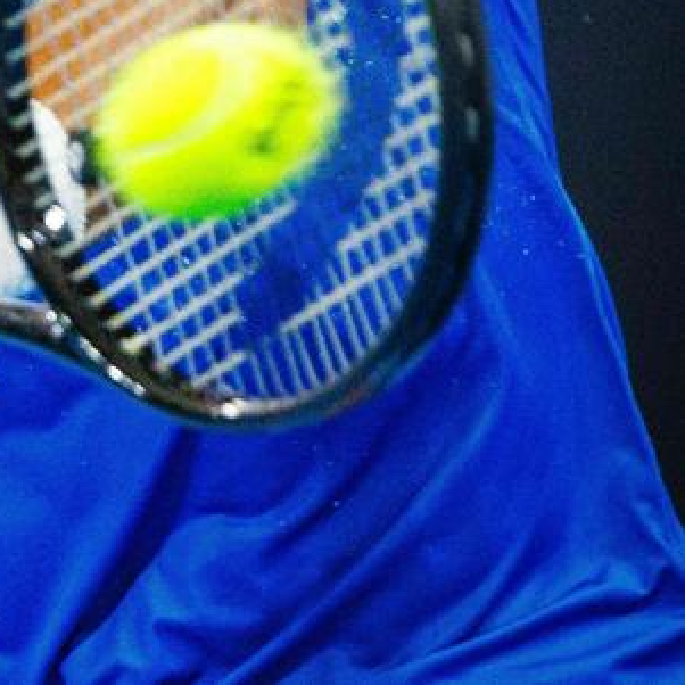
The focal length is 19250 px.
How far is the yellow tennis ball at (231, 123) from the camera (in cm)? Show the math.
Edges: (89, 126), (341, 126)
Physical size ≈ 8.4 cm
Size in the image = 341 - 89 = 252 px
Depth = focal length × physical size / size in the image = 19250 × 8.4 / 252 = 641.7 cm
